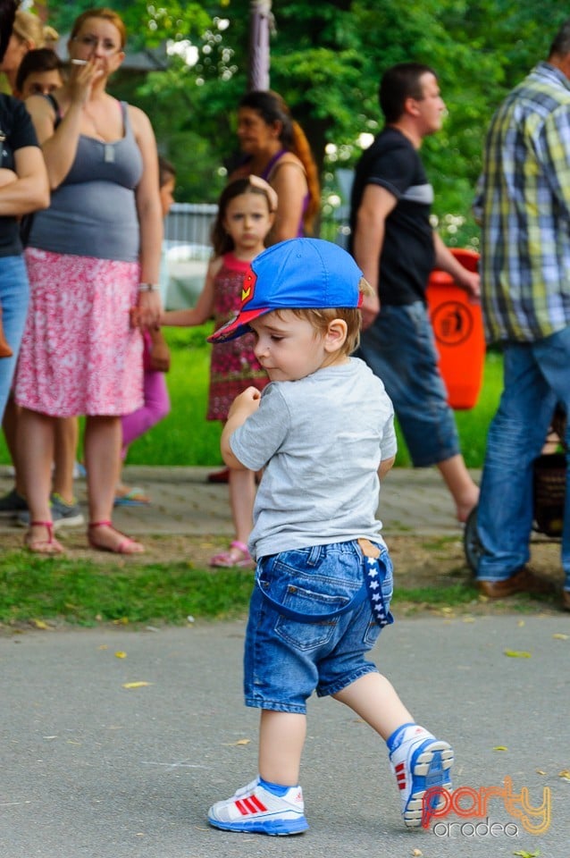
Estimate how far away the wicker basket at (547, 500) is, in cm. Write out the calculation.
Edge pixels: (549, 454), (549, 537)
True span ~ 34.4 cm
Span in pixels = 537 - 454 = 83 px
Focal length ~ 2840 px
Distance from the camera = focal length * true span / span in pixels = 2840 * 34.4 / 83 = 1177.1 cm
